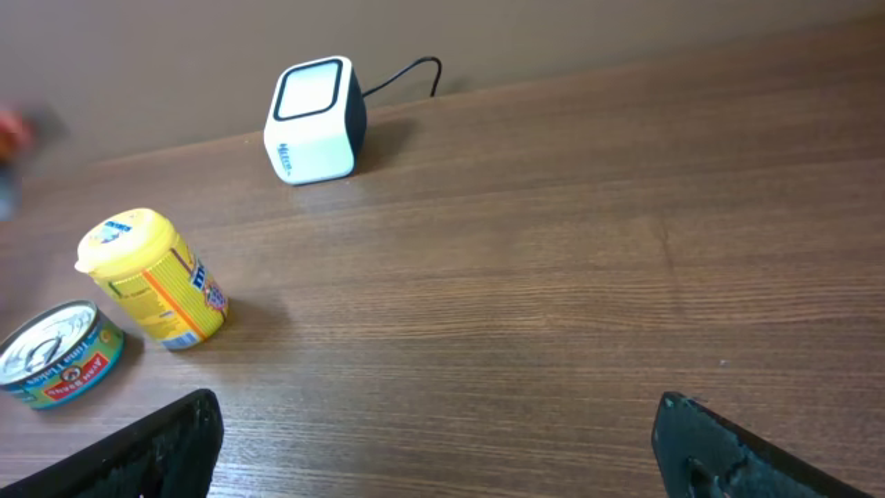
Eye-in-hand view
(1) Someone sees this photo directly on a screen. Which half, left or right, should they look at to find the yellow canister?
Solution: left
(2) Which side border of the image, left or right, has more space between it and the yellow canister?
Solution: right
